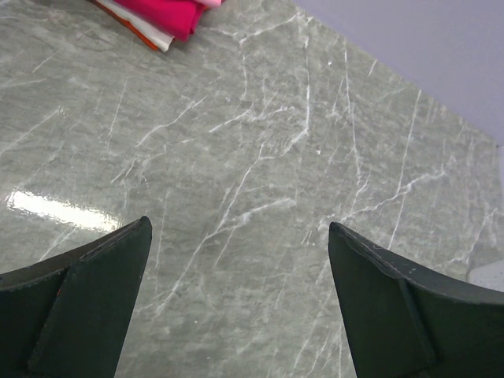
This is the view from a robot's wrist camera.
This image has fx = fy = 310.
Checking alignment with the cloth @ column 176, row 17: does the arm go left or right? left
Quick check: fingertips to the cloth @ column 176, row 17, along the approach axis, how far in meters? 0.325 m
